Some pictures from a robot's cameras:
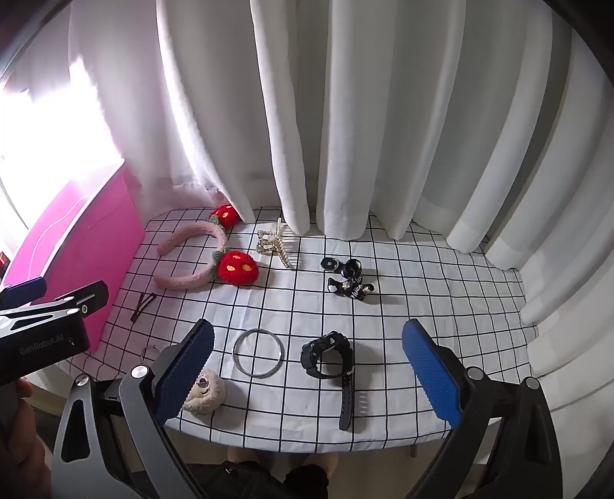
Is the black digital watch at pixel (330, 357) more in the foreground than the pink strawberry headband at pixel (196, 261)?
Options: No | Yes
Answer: Yes
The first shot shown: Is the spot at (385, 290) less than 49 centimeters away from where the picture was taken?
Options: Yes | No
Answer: Yes
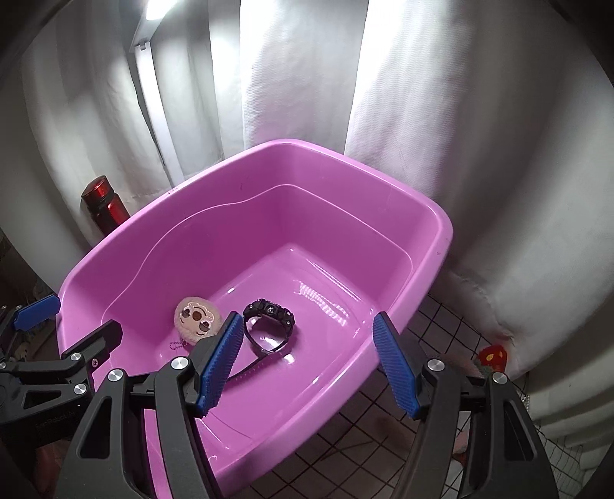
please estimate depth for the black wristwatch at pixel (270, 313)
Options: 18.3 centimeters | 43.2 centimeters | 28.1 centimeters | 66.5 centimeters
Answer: 28.1 centimeters
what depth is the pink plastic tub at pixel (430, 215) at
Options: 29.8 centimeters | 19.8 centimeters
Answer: 19.8 centimeters
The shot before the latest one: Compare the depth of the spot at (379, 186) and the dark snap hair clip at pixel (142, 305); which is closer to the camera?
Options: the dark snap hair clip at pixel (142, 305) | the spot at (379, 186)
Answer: the dark snap hair clip at pixel (142, 305)
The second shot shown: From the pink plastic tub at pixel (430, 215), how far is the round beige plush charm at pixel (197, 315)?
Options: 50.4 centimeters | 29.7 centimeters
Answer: 29.7 centimeters
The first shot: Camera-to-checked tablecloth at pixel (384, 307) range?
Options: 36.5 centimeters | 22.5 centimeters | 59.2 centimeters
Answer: 36.5 centimeters
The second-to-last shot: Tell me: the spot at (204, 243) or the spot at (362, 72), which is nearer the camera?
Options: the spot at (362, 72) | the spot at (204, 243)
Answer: the spot at (362, 72)
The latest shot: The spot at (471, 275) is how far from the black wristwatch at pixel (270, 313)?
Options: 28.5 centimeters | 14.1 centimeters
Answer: 28.5 centimeters
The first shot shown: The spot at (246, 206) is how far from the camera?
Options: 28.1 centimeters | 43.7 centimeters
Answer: 43.7 centimeters
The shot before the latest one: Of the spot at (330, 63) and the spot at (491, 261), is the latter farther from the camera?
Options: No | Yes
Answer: Yes
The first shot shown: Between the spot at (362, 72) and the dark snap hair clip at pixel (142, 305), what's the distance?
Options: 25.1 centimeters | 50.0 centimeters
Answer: 50.0 centimeters
